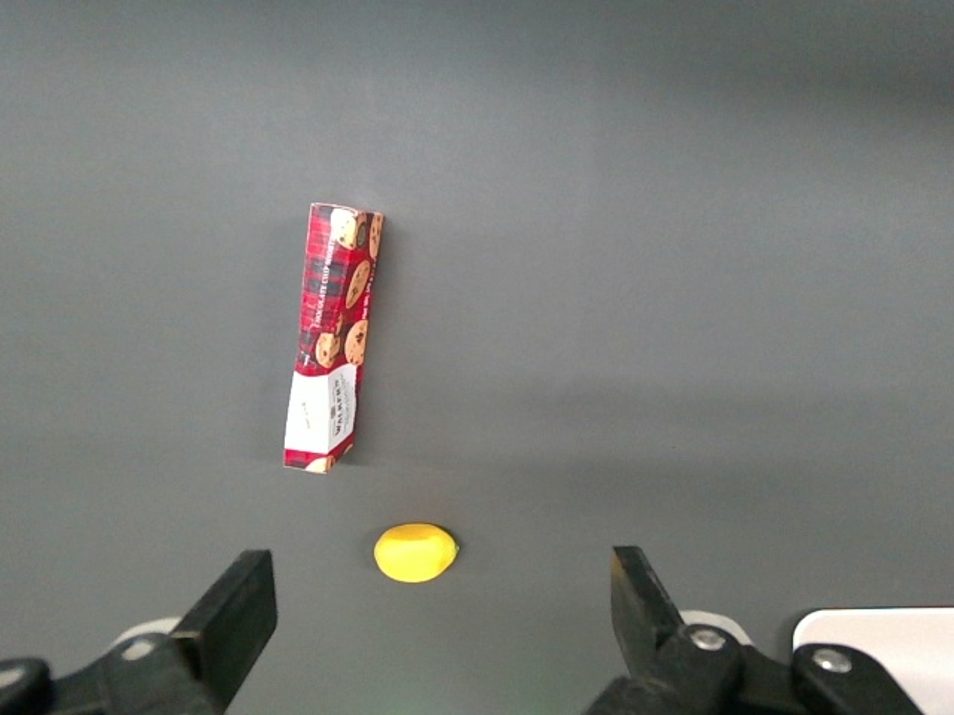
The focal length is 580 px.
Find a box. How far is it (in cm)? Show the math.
Location: (343, 242)
Endpoints: (313, 471), (347, 207)
Size in the image = sqrt((347 - 313)^2 + (471 - 207)^2) = 266 px
Physical size ≈ 22.5 cm
Depth = focal length * physical size / size in the image = 580 * 22.5 / 266 = 49.1 cm
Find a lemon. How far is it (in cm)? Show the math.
Location: (412, 551)
Endpoints: (374, 552), (456, 552)
Size in the image = 456 - 374 = 82 px
Physical size ≈ 8.1 cm
Depth = focal length * physical size / size in the image = 580 * 8.1 / 82 = 57.3 cm
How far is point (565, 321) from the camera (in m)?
0.56
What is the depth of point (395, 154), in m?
0.53
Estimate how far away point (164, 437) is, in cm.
57.6
